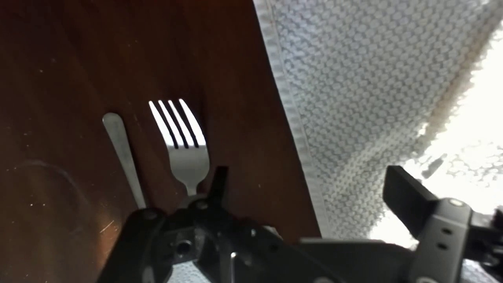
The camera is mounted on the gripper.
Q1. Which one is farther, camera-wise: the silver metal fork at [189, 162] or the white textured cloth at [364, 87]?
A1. The silver metal fork.

